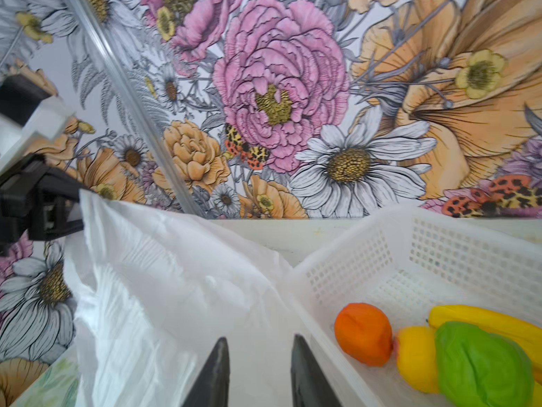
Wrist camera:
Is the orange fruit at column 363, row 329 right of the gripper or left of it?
Right
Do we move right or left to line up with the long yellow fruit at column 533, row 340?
Right
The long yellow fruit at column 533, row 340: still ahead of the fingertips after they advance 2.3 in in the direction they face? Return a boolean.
True
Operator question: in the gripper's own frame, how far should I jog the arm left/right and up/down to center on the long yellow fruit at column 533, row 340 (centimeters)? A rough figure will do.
Right by 29 cm, then down by 13 cm
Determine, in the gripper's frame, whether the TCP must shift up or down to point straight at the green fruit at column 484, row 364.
Down
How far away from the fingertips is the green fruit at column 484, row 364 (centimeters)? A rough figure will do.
Approximately 23 cm
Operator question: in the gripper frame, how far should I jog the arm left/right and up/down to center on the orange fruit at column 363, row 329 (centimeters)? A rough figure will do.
Right by 14 cm, then down by 17 cm
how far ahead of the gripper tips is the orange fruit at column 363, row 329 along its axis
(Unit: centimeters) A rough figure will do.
Approximately 15 cm
